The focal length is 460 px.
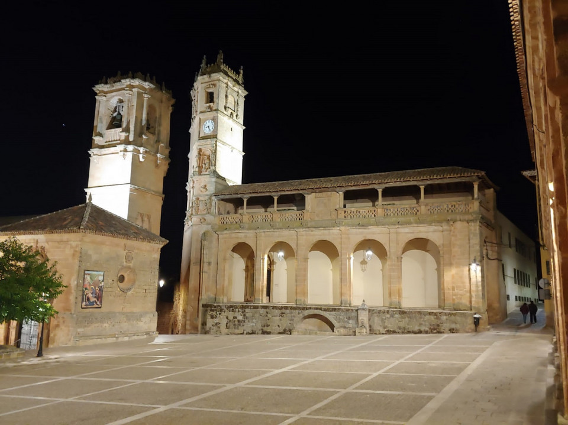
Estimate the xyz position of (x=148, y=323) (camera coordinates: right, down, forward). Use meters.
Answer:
(-6.36, 5.21, 21.70)

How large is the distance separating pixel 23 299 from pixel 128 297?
6.19 meters

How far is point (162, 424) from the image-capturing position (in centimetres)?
711

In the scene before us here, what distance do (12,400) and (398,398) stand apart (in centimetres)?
745

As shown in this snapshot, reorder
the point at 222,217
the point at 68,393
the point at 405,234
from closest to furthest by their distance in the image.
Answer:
the point at 68,393
the point at 405,234
the point at 222,217

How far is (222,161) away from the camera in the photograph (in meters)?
36.9

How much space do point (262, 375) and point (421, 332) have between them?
619 inches

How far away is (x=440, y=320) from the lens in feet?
80.2

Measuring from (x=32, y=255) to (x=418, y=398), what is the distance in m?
13.8

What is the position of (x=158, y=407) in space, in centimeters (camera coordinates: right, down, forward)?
(-222, 346, 817)

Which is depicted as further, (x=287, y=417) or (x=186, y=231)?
(x=186, y=231)

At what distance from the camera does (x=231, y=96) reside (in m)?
39.3

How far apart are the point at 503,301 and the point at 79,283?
24.6 m

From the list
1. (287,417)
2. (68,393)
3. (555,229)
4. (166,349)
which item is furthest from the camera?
(166,349)

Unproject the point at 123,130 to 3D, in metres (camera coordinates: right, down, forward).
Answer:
(-13.75, -6.99, 39.47)

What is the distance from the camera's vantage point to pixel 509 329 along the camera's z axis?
2306cm

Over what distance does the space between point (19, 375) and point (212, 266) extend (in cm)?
2078

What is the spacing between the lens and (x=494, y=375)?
10.9 m

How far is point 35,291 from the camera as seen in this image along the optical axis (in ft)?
51.3

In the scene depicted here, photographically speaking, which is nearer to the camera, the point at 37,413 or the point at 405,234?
the point at 37,413

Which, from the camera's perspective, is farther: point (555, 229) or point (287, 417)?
point (287, 417)

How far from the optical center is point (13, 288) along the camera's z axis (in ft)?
48.0

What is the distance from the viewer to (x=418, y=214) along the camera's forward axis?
26.8 metres
